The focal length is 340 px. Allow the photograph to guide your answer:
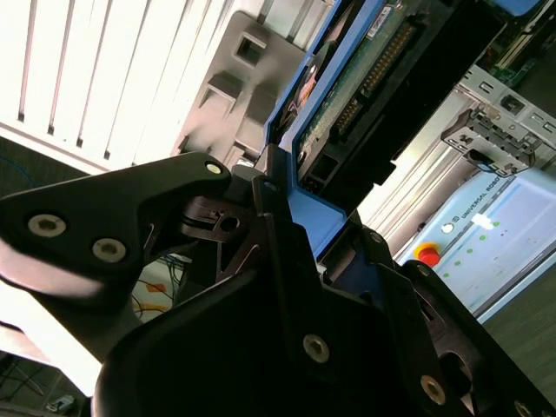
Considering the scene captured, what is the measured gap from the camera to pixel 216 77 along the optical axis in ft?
1.36

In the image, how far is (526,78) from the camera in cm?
39.8

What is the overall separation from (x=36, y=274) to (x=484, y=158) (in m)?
0.37

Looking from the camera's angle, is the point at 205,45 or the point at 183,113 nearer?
the point at 205,45

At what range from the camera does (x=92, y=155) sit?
1.622ft

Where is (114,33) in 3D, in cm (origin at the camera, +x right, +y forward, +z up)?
(-19.4, 40.6, 20.7)

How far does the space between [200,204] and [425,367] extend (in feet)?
0.24

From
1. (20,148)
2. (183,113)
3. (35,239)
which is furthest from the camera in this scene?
(20,148)

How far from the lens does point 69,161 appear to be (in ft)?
1.64

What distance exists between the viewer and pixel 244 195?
11.4 cm

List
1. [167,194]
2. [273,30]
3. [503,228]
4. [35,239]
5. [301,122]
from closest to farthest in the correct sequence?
[35,239], [167,194], [301,122], [273,30], [503,228]

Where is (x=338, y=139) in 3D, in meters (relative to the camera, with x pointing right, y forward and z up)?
(0.022, 0.124, 0.024)

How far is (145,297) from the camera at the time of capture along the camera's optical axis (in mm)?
1609

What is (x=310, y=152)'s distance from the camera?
13.5 centimetres

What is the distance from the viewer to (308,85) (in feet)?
0.62

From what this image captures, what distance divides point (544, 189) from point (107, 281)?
56.4cm

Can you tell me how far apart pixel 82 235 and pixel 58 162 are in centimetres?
162.6

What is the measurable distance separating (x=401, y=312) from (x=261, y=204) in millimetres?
49

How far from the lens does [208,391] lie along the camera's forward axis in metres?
0.06

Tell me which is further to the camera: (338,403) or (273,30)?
(273,30)

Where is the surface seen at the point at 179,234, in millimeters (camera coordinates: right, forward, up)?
(-30, 104, -9)

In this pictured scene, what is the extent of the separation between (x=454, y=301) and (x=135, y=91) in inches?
17.65

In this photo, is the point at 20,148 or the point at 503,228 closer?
the point at 503,228
